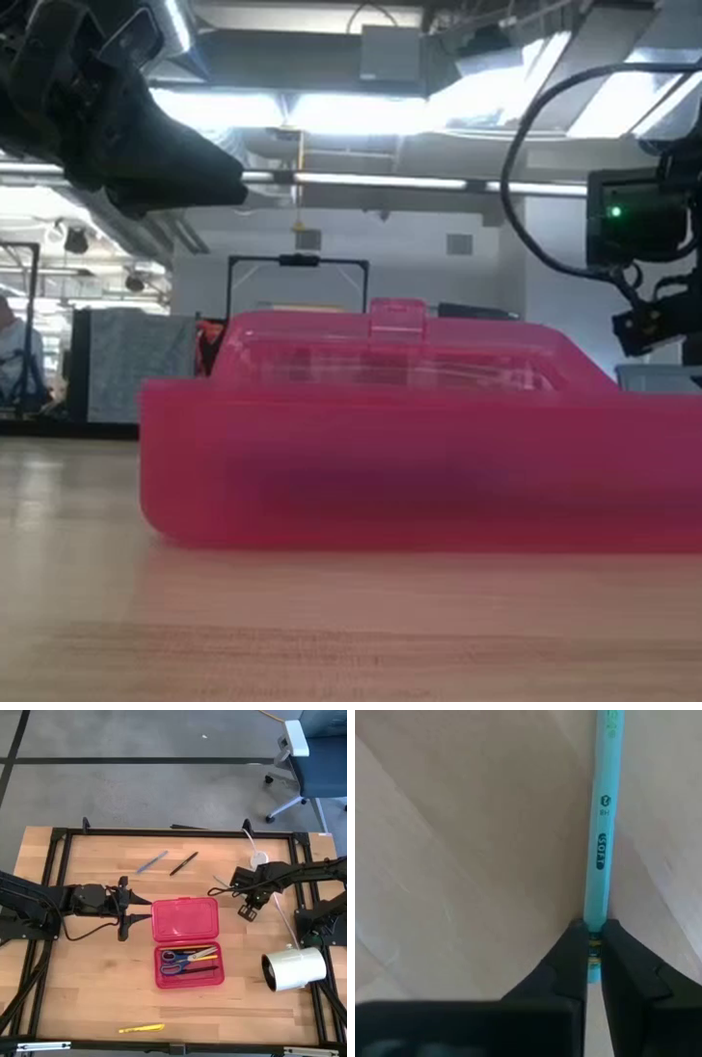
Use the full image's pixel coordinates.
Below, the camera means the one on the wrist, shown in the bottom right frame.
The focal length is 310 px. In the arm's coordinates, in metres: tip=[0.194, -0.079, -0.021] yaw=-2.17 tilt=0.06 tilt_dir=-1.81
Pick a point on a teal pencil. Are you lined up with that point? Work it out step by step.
Teal pencil: pixel (596, 907)
Spot straight below the gripper: (593, 937)
Offset right in the image ~ -0.001 m
Offset up in the image ~ 0.016 m
Image right, in the arm's axes = (cos(yaw), sin(yaw)) = (cos(-2.17), sin(-2.17)) = (-0.564, -0.826)
Image up, in the arm's axes = (-sin(yaw), cos(yaw)) = (0.826, -0.564)
Move = offset right * image right + offset up * image up = -0.001 * (-0.564, -0.826) + 0.016 * (0.826, -0.564) = (0.014, -0.008) m
Target = tip + move = (0.194, -0.079) + (0.014, -0.008) = (0.208, -0.087) m
Length of the move = sqrt(0.014**2 + (-0.008)**2) = 0.016 m
Lined up (within 0.02 m)? 0.016 < 0.02, so yes
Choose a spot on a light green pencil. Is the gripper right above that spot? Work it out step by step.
Light green pencil: pixel (603, 816)
Spot straight below the gripper: (593, 937)
Offset right in the image ~ 0.000 m
Offset up in the image ~ 0.042 m
Image right, in the arm's axes = (cos(yaw), sin(yaw)) = (cos(-2.17), sin(-2.17)) = (-0.564, -0.826)
Image up, in the arm's axes = (-sin(yaw), cos(yaw)) = (0.826, -0.564)
Move = offset right * image right + offset up * image up = 0.000 * (-0.564, -0.826) + 0.042 * (0.826, -0.564) = (0.035, -0.024) m
Target = tip + move = (0.194, -0.079) + (0.035, -0.024) = (0.229, -0.103) m
Length of the move = sqrt(0.035**2 + (-0.024)**2) = 0.042 m
Lined up (within 0.02 m)? 0.042 >= 0.02, so no
